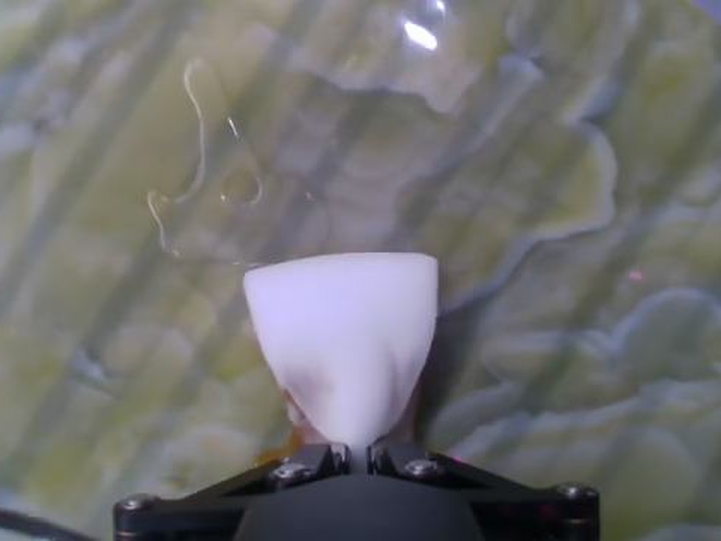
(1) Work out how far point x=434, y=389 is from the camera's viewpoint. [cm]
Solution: 27.3
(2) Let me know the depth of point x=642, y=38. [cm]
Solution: 27.4
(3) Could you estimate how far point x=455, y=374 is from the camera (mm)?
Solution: 273
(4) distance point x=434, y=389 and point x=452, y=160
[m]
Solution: 0.093
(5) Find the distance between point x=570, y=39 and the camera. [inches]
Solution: 10.7
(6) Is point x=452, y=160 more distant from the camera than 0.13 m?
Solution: Yep.
